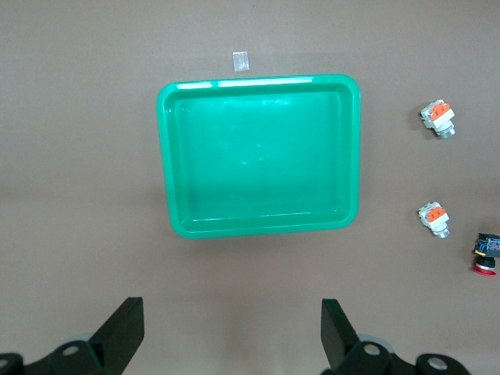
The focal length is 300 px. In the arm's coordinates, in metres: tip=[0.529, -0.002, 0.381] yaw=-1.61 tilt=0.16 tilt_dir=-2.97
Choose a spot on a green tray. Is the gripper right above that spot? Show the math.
Green tray: pixel (168, 156)
Spot straight below the gripper: (238, 173)
Error right in the picture ≈ -0.115 m
Error up in the picture ≈ 0.037 m
Picture right, in the arm's axes = (cos(yaw), sin(yaw)) = (cos(-1.61), sin(-1.61)) = (-0.039, -0.999)
Picture up, in the arm's axes = (-sin(yaw), cos(yaw)) = (0.999, -0.039)
Move = error right × picture right + error up × picture up = -0.115 × (-0.039, -0.999) + 0.037 × (0.999, -0.039) = (0.041, 0.113) m
New position = tip + move = (0.529, -0.002) + (0.041, 0.113) = (0.570, 0.111) m
Length of the move = √(0.041² + 0.113²) = 0.120 m
Lined up (within 0.02 m)? 0.120 ≥ 0.02, so no
